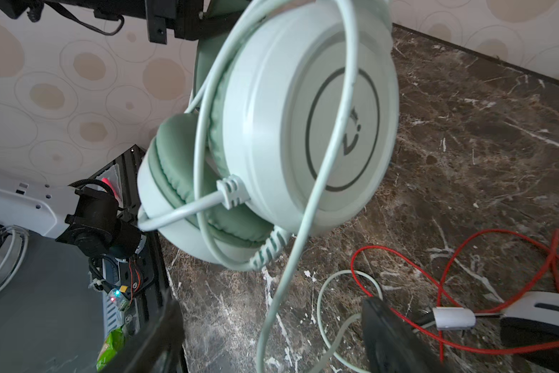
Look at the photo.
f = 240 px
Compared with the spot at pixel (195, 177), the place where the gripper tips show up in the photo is lower.
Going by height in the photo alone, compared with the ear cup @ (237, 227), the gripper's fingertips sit lower.
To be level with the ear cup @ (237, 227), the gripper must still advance 3 centimeters.
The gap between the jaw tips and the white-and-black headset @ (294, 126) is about 7 centimeters.
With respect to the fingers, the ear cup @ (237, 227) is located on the left.
